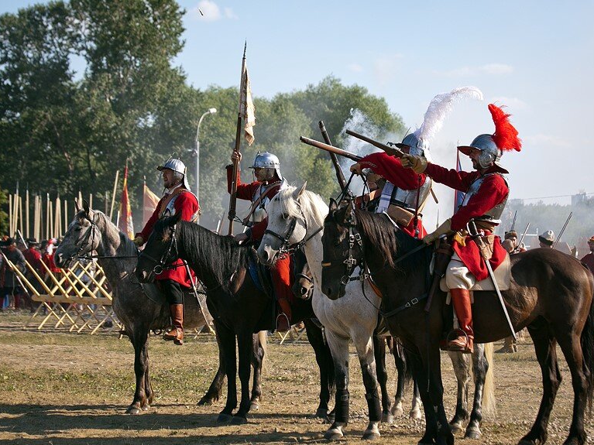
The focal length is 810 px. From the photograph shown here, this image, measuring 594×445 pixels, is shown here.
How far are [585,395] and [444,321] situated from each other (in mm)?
1655

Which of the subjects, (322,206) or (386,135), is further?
(386,135)

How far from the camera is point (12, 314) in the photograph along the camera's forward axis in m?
26.5

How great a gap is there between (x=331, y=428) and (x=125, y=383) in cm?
506

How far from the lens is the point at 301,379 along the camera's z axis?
13.0 metres

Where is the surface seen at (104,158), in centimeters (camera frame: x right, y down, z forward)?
(-1273, -424, 5349)

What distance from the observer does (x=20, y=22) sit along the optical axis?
5620 cm

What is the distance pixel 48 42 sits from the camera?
55.2 meters

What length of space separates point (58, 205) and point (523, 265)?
3093 cm

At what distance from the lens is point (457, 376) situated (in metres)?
9.27

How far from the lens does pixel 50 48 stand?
55078 millimetres

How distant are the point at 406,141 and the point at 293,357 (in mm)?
7390

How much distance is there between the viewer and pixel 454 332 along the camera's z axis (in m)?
7.67

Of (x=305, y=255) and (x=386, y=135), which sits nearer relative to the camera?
(x=305, y=255)

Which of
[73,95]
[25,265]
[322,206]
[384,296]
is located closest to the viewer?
[384,296]

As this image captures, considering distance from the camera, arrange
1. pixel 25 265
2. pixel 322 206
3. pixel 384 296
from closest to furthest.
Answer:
pixel 384 296
pixel 322 206
pixel 25 265

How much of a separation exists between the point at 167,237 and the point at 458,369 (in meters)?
3.70

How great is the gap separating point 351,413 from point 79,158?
154ft

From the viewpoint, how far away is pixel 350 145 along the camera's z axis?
16235 millimetres

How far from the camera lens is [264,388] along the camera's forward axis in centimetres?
1221

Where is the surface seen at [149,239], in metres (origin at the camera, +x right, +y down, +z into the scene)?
(-1.74, 0.20, 9.57)

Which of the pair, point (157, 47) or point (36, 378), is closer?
point (36, 378)

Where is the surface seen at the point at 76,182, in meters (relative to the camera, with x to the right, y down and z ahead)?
(-14.72, -2.69, 54.05)
